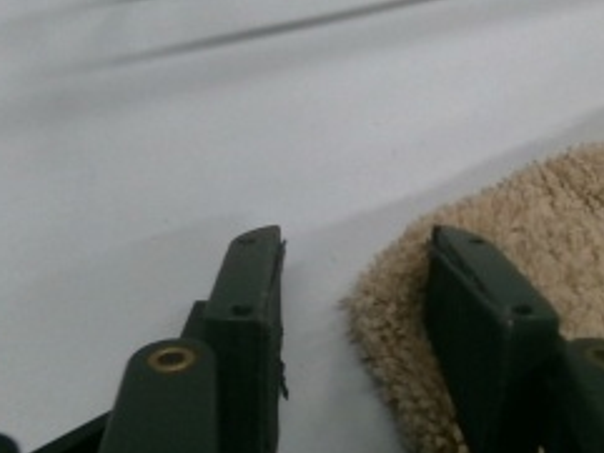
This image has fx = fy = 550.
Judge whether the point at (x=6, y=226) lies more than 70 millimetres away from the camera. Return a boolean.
True
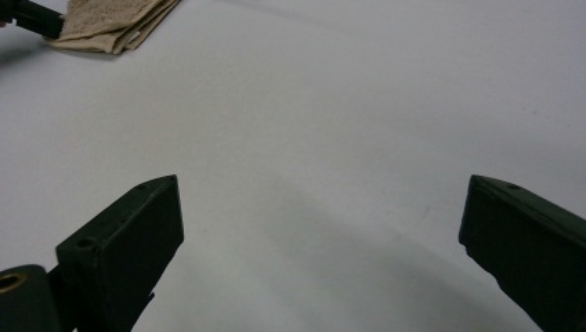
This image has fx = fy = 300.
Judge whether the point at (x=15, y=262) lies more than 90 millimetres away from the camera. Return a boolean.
True
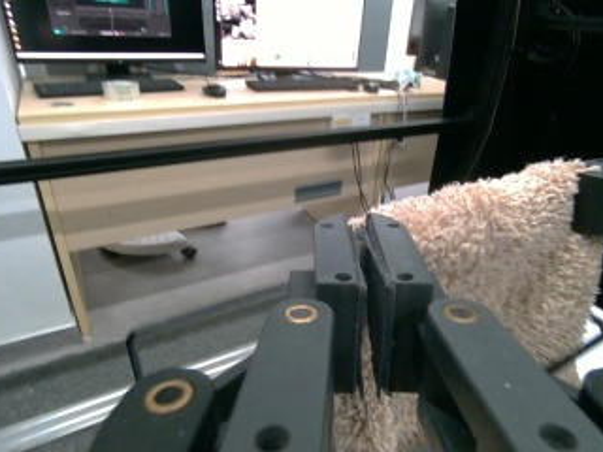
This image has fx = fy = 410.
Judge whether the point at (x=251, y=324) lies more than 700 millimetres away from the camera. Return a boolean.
True
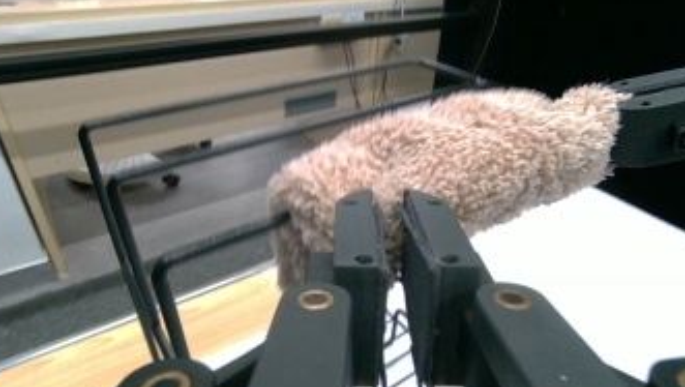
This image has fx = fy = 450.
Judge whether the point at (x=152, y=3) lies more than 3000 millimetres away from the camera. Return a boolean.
False
